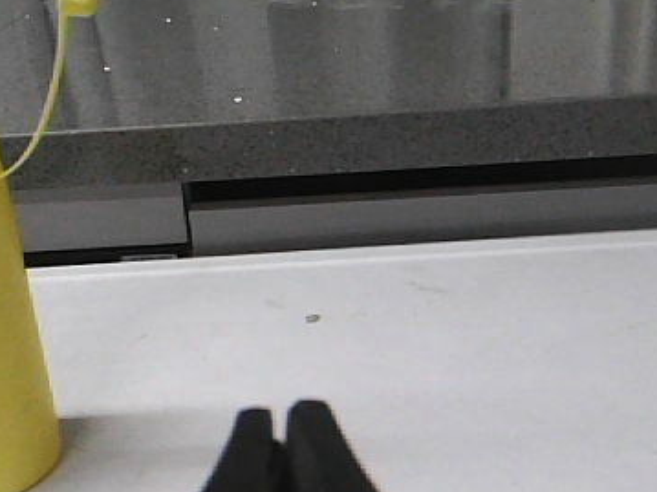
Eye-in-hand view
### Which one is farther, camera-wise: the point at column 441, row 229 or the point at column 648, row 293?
The point at column 441, row 229 sits farther back.

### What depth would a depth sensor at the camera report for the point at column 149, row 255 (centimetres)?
About 62.4 cm from the camera.

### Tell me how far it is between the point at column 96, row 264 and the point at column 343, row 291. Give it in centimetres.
I get 17.8 cm.

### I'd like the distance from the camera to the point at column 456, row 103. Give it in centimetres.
Somewhere near 57.7 cm.

